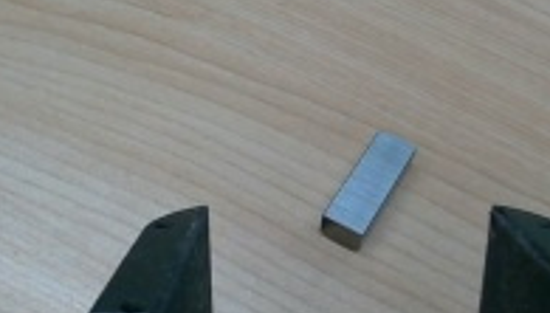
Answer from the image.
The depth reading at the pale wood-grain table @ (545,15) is 0.23 m.
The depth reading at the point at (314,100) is 0.20 m.
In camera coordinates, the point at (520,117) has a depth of 0.20 m.
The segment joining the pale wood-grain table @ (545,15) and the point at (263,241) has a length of 0.14 m.
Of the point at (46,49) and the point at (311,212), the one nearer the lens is the point at (311,212).
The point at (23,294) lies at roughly 0.16 m from the camera.
